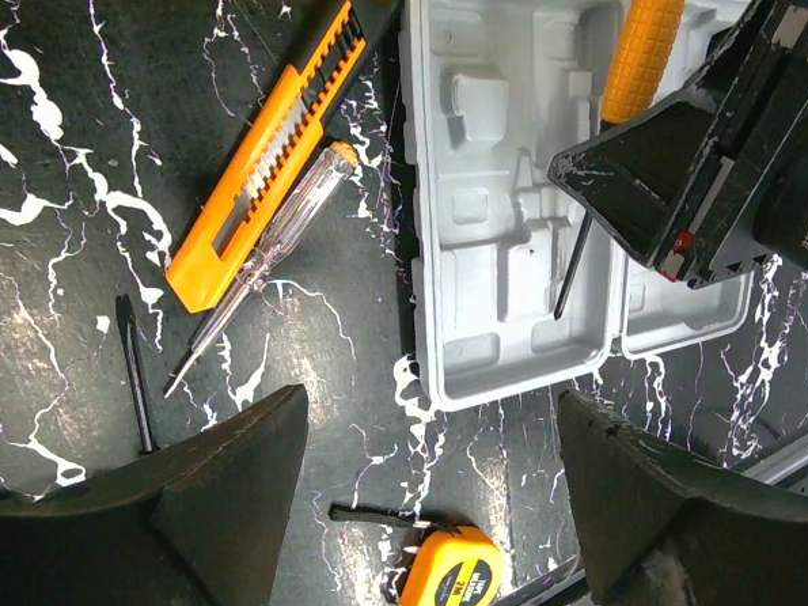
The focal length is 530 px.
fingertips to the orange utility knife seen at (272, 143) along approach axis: 11.0 centimetres
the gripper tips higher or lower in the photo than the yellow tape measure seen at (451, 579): higher
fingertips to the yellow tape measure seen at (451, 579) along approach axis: 0.8 centimetres
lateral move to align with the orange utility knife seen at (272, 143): left: 6.4 centimetres
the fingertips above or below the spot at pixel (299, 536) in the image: above
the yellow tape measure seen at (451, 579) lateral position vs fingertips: right: 1.1 centimetres
